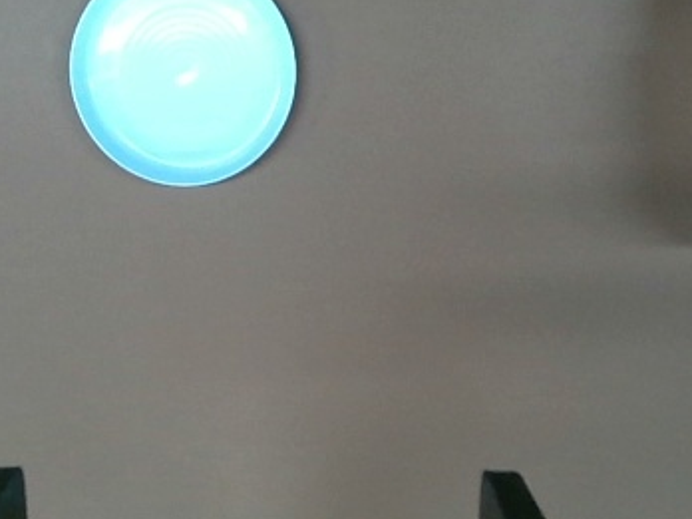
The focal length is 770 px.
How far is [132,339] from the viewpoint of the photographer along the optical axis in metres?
0.677

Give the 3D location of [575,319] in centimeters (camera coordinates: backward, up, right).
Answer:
(-68.1, -5.1, 19.7)

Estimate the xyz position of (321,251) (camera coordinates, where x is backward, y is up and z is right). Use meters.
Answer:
(-0.663, 0.007, -0.022)

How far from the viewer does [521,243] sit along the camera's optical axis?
0.665 meters

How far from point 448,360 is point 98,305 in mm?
311

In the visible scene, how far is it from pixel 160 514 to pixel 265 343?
19.6 cm

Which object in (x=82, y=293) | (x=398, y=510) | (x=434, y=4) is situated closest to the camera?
(x=434, y=4)

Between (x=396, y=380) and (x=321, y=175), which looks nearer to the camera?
(x=321, y=175)

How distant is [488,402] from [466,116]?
0.830 feet

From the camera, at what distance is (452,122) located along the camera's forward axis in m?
0.640

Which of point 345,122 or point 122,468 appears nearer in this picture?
point 345,122

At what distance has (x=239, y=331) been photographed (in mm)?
678

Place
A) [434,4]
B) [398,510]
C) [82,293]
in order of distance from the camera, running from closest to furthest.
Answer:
[434,4]
[82,293]
[398,510]

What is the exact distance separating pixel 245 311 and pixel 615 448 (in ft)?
1.156

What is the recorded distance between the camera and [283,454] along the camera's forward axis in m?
0.705

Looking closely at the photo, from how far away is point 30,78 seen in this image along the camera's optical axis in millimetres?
624

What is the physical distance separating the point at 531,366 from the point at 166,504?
35.6 cm

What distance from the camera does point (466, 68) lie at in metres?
0.630

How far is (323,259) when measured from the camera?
0.664 metres

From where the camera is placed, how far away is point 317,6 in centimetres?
61.6

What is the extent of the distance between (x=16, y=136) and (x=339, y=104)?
0.275 metres

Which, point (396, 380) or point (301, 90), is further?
point (396, 380)

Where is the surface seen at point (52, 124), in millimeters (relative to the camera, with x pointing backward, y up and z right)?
(-633, 114, -248)
